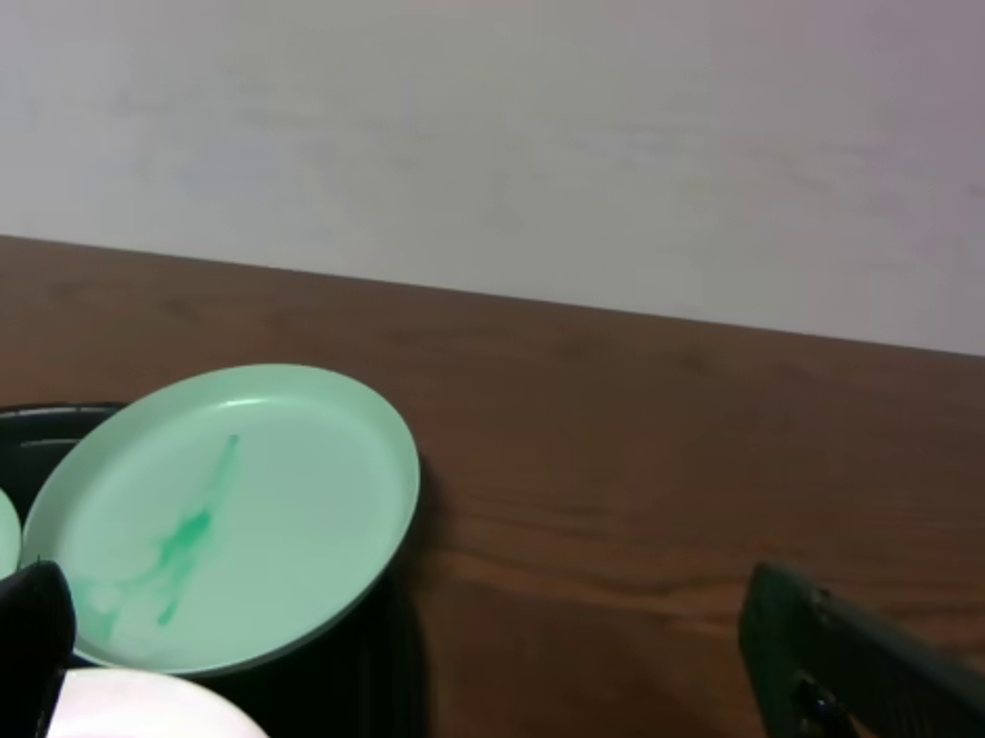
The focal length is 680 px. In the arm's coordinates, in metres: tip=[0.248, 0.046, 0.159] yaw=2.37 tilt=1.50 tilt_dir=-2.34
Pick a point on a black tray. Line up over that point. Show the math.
Black tray: at (333, 697)
Going straight down, the gripper lands: below the image
Gap right in the image ≈ -0.025 m
Gap up in the image ≈ 0.104 m
Image right, in the arm's axes = (cos(yaw), sin(yaw)) = (cos(2.37), sin(2.37)) = (-0.717, 0.697)
Image up, in the arm's axes = (-sin(yaw), cos(yaw)) = (-0.697, -0.717)
Move = gap right * image right + gap up * image up = -0.025 * (-0.717, 0.697) + 0.104 * (-0.697, -0.717) = (-0.055, -0.092) m
Target = tip + move = (0.248, 0.046) + (-0.055, -0.092) = (0.193, -0.046) m
Distance to move = sqrt((-0.055)^2 + (-0.092)^2) = 0.107 m
Lined up before moving (within 0.02 m)? 0.107 >= 0.02, so no
